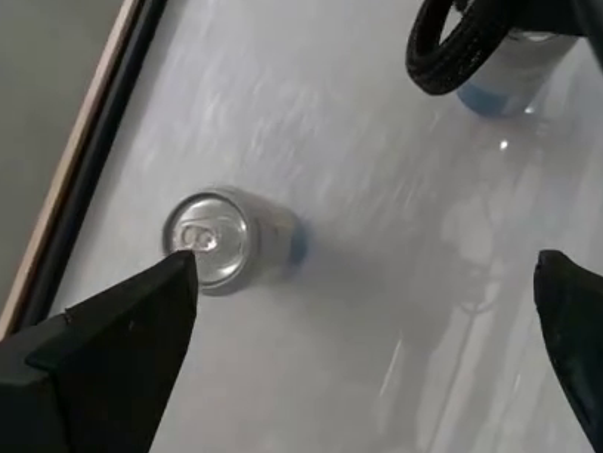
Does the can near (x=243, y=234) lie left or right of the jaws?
Left
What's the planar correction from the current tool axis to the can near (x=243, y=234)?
Left 5.5 centimetres, down 5.7 centimetres
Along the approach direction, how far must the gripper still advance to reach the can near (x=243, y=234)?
14.5 centimetres
